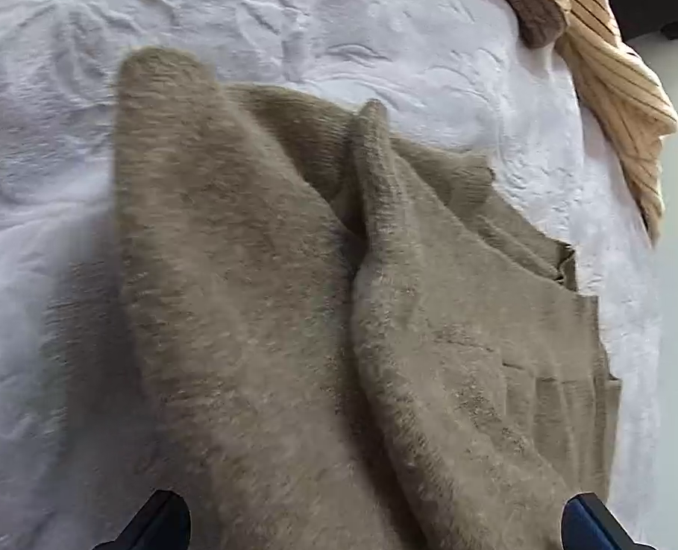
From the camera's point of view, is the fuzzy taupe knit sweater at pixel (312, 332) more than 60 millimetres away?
yes
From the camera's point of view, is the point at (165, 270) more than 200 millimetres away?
no
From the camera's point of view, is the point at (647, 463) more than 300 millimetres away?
yes
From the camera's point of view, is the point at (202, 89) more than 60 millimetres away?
yes
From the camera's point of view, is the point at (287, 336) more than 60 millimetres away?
yes
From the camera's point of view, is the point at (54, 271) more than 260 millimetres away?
no
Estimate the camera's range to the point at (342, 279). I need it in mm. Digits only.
143
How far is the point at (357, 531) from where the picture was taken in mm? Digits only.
92
